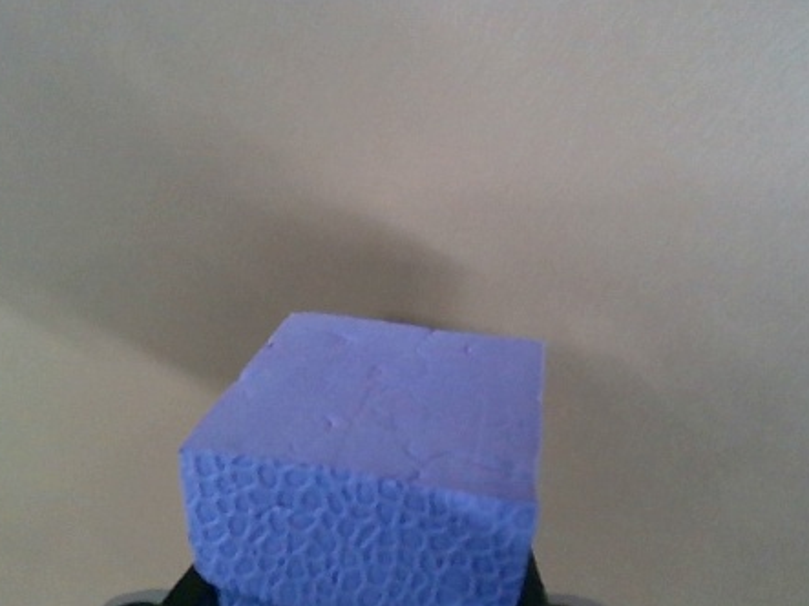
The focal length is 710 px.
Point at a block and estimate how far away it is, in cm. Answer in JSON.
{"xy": [360, 475], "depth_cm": 10.9}
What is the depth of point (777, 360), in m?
0.198
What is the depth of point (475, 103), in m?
0.185
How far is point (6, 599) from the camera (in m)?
0.306
